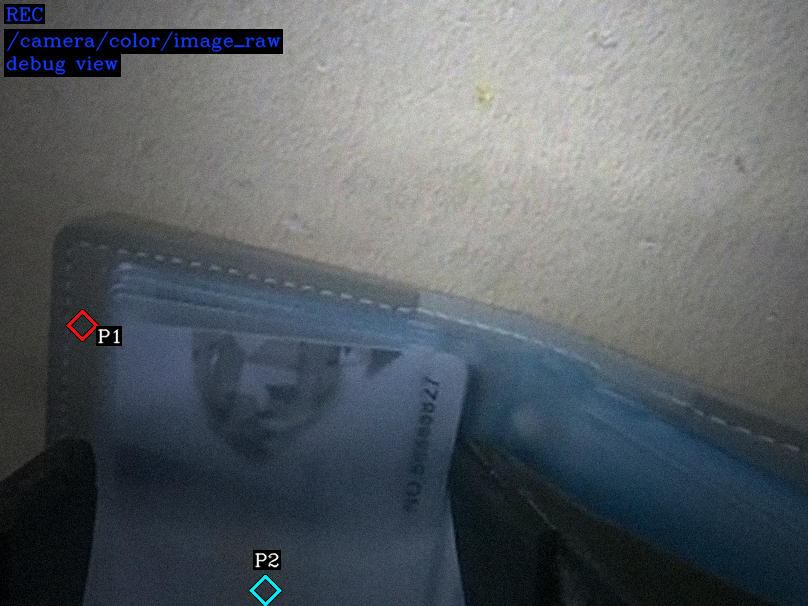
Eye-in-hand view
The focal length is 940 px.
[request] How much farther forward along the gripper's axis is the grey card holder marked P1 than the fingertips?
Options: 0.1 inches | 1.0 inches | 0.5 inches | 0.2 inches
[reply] 1.0 inches
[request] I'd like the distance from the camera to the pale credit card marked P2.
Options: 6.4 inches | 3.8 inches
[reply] 6.4 inches
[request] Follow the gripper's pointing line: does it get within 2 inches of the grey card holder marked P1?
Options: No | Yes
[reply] Yes
